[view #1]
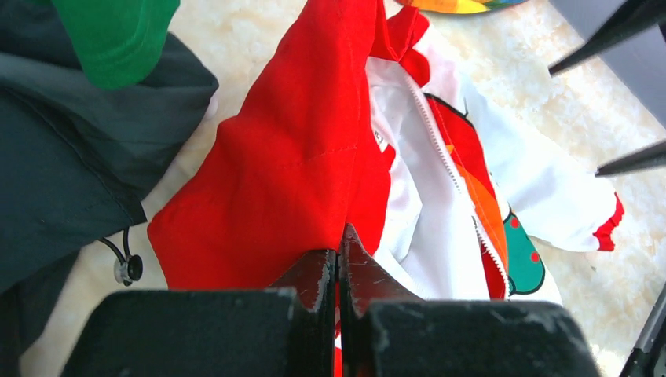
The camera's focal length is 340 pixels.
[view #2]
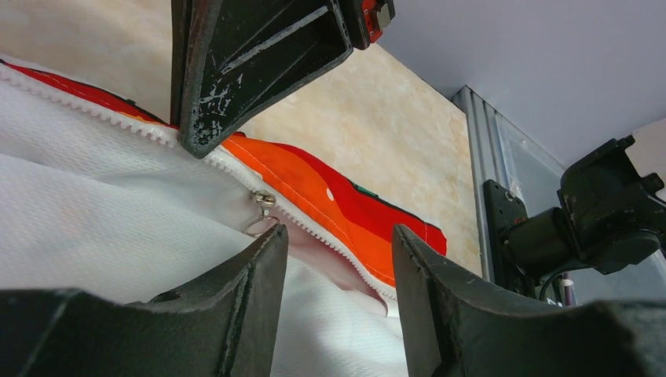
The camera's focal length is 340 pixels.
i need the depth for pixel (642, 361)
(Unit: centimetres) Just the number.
3.0
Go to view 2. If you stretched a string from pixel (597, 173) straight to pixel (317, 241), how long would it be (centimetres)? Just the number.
25.2
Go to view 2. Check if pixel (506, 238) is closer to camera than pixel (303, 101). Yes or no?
no
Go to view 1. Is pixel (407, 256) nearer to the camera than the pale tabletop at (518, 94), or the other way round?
pixel (407, 256)
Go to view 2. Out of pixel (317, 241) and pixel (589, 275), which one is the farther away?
pixel (589, 275)
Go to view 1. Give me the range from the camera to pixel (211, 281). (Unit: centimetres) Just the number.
14.0
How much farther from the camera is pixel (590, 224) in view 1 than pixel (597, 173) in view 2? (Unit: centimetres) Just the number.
8.7
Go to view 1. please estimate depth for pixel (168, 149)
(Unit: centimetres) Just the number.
25.4
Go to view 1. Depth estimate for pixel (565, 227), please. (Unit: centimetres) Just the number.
37.3
